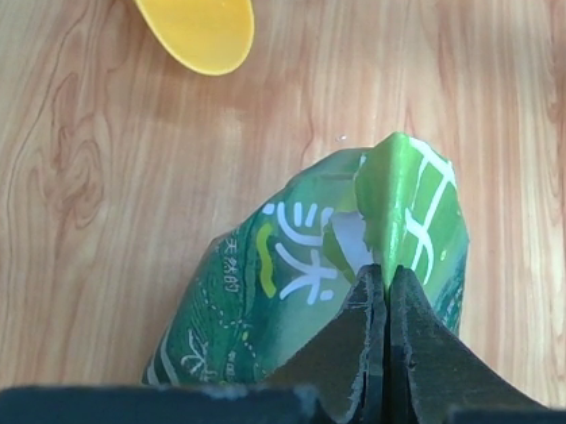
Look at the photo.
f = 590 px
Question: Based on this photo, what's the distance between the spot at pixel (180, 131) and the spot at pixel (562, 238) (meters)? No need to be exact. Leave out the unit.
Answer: 0.25

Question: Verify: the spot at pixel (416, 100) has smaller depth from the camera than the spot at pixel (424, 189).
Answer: No.

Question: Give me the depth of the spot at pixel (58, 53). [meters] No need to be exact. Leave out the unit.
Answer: 0.33

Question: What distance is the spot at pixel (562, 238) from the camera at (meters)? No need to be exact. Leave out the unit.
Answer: 0.37

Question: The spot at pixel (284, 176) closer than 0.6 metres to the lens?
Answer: Yes.

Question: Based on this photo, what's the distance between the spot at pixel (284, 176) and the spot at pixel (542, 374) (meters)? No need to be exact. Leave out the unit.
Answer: 0.20

